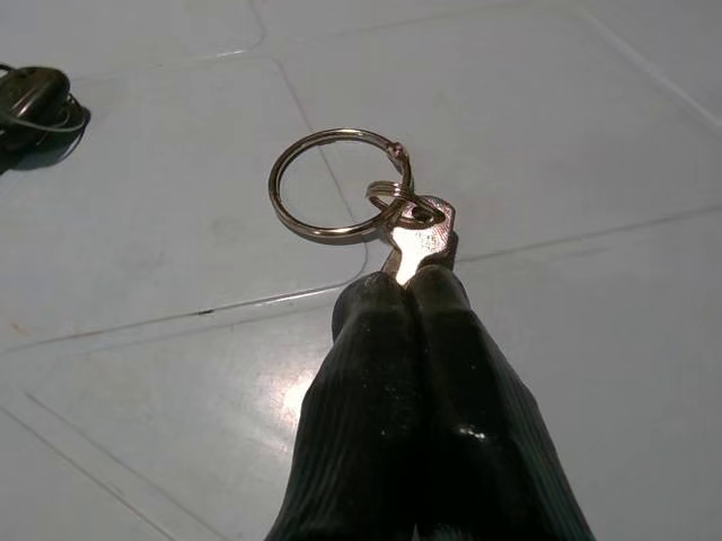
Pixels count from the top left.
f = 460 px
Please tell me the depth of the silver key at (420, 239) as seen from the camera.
5.0 inches
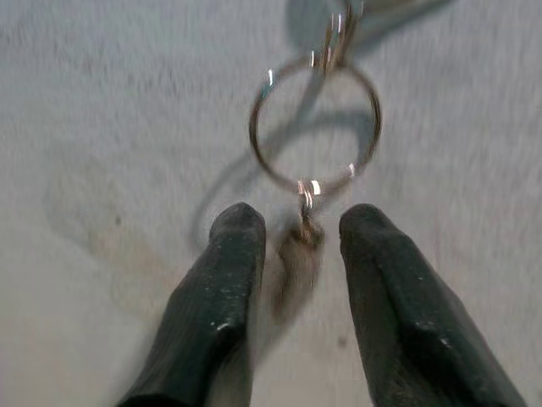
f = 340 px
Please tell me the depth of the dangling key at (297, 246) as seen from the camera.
5.2 inches
